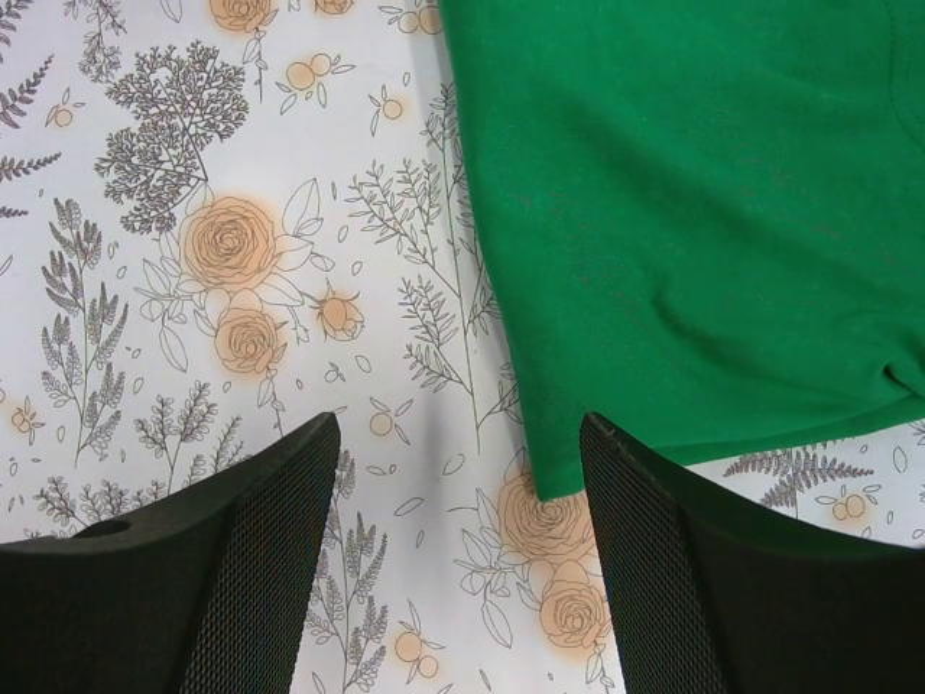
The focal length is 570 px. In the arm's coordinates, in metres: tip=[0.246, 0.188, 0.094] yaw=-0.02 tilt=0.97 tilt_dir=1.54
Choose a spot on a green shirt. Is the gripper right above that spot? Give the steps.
Green shirt: pixel (694, 217)
Where the gripper would land: (456, 419)
Gap right in the image ~ 0.092 m
Gap up in the image ~ 0.079 m
Image right, in the arm's axes = (cos(yaw), sin(yaw)) = (cos(-0.02), sin(-0.02)) = (1.000, -0.020)
Image up, in the arm's axes = (-sin(yaw), cos(yaw)) = (0.020, 1.000)
Move = gap right * image right + gap up * image up = 0.092 * (1.000, -0.020) + 0.079 * (0.020, 1.000) = (0.094, 0.077) m
Goal = tip + move = (0.246, 0.188) + (0.094, 0.077) = (0.340, 0.265) m
Distance to move = sqrt(0.094**2 + 0.077**2) = 0.122 m
Lined up (within 0.02 m)? 0.122 >= 0.02, so no
